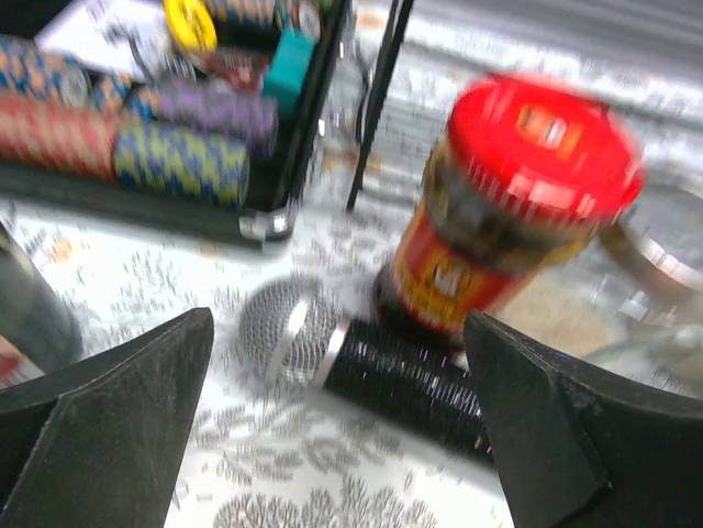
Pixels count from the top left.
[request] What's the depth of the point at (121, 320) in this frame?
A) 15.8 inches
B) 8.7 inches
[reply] B
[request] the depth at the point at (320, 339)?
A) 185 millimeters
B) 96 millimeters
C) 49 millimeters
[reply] A
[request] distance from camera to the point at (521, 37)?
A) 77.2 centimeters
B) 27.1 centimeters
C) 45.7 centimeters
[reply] C
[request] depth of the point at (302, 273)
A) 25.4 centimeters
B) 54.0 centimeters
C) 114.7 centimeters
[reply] A
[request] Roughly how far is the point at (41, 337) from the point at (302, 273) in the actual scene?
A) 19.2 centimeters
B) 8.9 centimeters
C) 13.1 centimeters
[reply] C
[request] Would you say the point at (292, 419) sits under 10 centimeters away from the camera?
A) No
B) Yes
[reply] A
